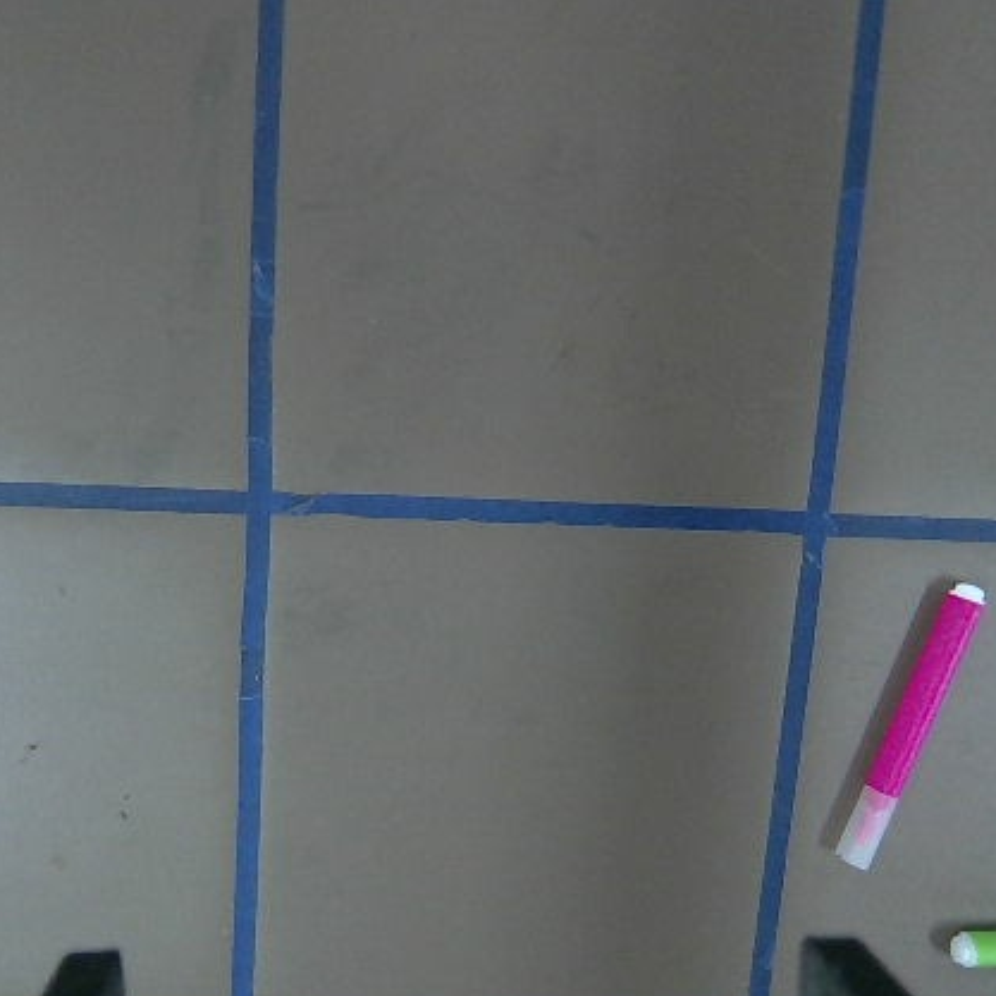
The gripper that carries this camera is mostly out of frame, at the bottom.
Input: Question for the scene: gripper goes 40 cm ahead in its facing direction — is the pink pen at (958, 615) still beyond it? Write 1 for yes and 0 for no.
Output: 0
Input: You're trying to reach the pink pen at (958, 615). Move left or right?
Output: Right.
